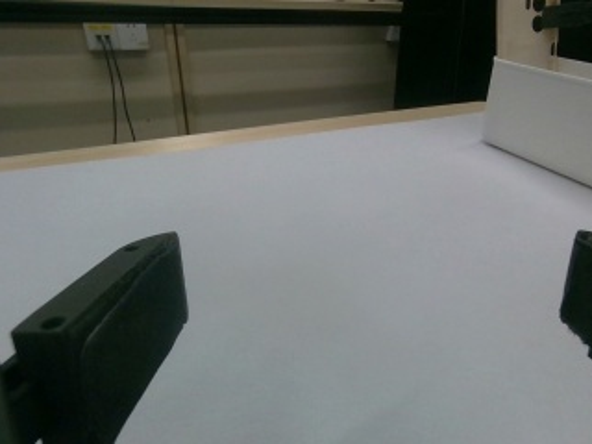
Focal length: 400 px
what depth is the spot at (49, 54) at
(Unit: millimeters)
Its depth is about 1216 mm.
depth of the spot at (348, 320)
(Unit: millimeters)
Approximately 223 mm.
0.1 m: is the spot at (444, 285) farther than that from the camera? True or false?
true
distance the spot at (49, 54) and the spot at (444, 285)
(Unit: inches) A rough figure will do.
Best guess: 54 in.
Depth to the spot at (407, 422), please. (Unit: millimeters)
Roughly 172 mm.
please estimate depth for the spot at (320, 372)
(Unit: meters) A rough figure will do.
Around 0.19 m.
